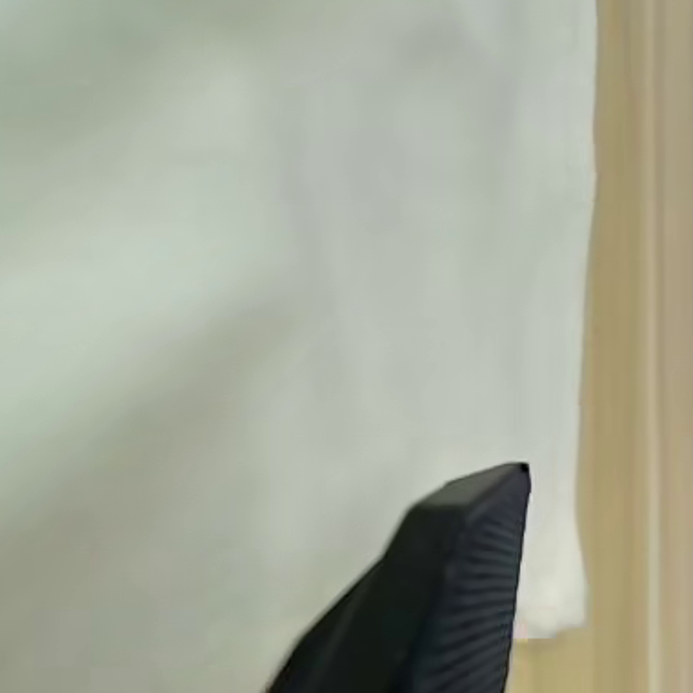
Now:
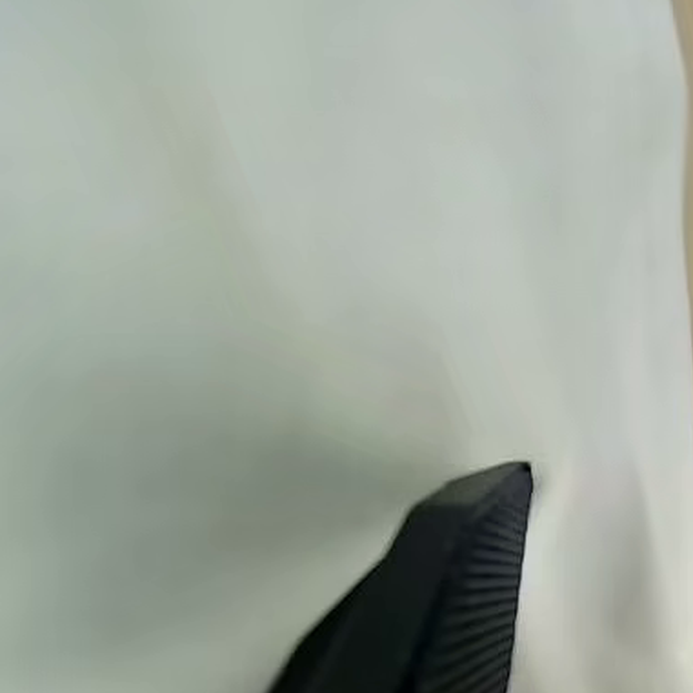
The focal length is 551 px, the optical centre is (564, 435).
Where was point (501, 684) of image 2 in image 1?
on the gripper
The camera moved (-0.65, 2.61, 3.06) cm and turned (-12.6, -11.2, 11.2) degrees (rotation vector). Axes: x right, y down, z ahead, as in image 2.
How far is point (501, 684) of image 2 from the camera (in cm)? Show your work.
Match in image 1: it moves with the camera, so can't triangulate
Depth ≈ 7.1 cm
